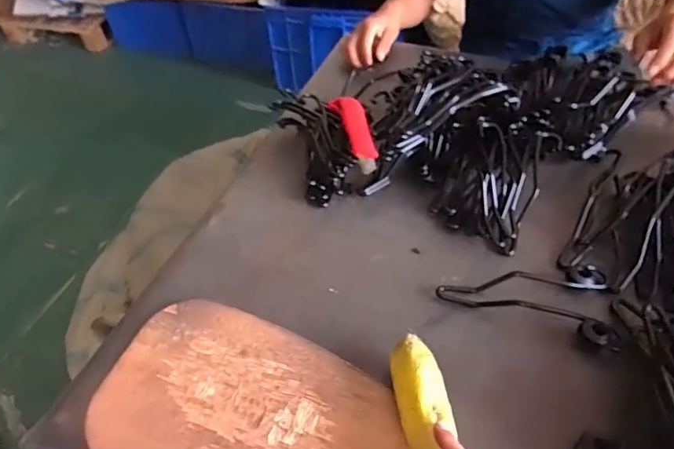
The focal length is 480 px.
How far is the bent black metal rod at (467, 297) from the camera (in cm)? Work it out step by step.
Edge pixels: (436, 288), (618, 348)
Actual size: about 23.4 cm
Size in pixels = sqrt((618 - 436)^2 + (348 - 288)^2) = 192 px
Depth = focal length * actual size / size in pixels = 480 * 23.4 / 192 = 58.5 cm
